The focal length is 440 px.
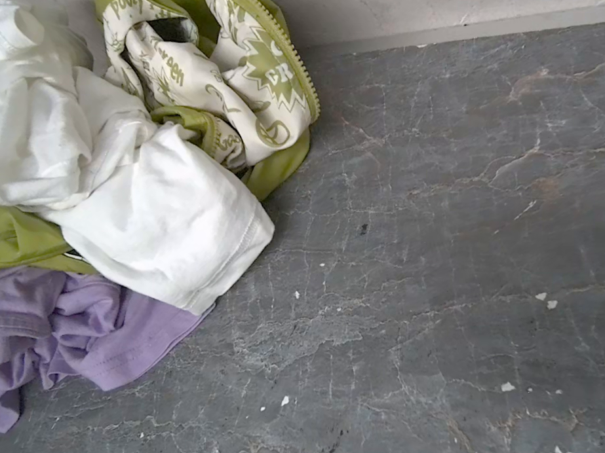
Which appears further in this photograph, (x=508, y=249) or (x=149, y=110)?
(x=149, y=110)

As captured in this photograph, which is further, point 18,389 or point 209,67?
point 18,389

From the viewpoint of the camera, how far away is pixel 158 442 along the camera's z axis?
30.6cm

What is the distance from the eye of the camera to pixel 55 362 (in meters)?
0.384

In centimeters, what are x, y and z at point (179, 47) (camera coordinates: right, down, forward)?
(-8.0, -11.4, 33.5)

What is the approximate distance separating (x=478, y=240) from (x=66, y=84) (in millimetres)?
325

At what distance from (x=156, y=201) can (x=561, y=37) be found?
0.993 ft

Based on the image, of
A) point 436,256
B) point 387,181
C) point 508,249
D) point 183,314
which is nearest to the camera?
point 508,249

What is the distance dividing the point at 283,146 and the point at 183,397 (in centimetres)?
17.3

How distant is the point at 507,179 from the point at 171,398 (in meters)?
0.266

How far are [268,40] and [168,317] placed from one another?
0.649 ft

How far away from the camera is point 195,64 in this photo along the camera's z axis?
0.326 metres

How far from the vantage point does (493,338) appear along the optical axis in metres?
0.231

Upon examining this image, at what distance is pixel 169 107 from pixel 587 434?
33.9cm

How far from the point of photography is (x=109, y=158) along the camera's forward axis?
1.004ft

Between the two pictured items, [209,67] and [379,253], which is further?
[209,67]

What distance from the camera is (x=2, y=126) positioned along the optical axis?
31.6 centimetres

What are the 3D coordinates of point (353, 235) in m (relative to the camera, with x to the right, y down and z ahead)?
(0.037, 0.007, 0.310)

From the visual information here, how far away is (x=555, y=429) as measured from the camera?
7.70 inches

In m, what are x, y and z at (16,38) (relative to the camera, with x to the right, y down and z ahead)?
(-0.190, -0.118, 0.356)

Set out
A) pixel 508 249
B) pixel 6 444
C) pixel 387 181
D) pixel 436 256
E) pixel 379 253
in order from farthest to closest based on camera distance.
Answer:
1. pixel 6 444
2. pixel 387 181
3. pixel 379 253
4. pixel 436 256
5. pixel 508 249

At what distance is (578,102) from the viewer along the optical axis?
10.86 inches

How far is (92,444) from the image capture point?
332mm
